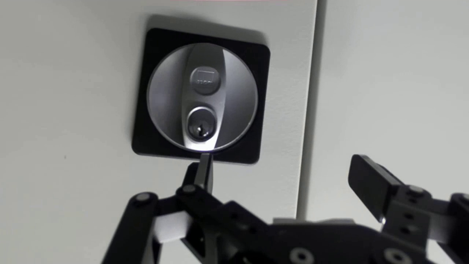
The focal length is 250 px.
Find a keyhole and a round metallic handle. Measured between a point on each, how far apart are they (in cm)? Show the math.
Keyhole: pixel (201, 128), depth ≈ 16.3 cm
Round metallic handle: pixel (203, 95), depth ≈ 16.0 cm
Offset across the image ≈ 2.1 cm
Depth offset = 16.3 - 16.0 = 0.3 cm
Distance = √(offset across the image² + depth offset²) = √(2.1² + 0.3²) = 2.1 cm
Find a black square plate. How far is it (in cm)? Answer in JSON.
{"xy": [144, 141], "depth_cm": 16.7}
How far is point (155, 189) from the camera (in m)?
0.169
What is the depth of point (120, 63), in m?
0.170
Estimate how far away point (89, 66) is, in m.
0.167
